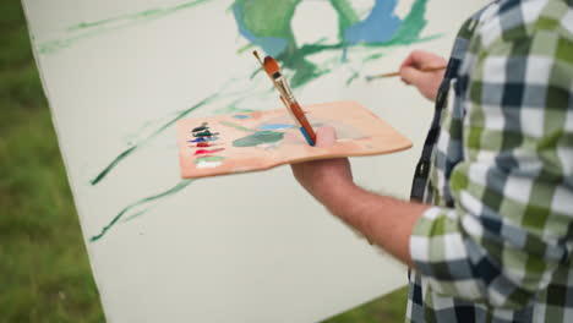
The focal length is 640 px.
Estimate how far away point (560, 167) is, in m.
0.70
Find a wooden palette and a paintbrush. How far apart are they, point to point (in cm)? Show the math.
Wooden palette: pixel (278, 138), depth ~ 99.8 cm
Paintbrush: pixel (287, 97), depth ~ 94.0 cm
Gap in the image plane ~ 6.0 cm
Depth gap = 99.8 - 94.0 = 5.8 cm
Total distance = sqrt(gap in the image plane**2 + depth gap**2) = sqrt(6.0**2 + 5.8**2) = 8.3 cm
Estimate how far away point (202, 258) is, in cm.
128.5
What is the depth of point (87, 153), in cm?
110.0
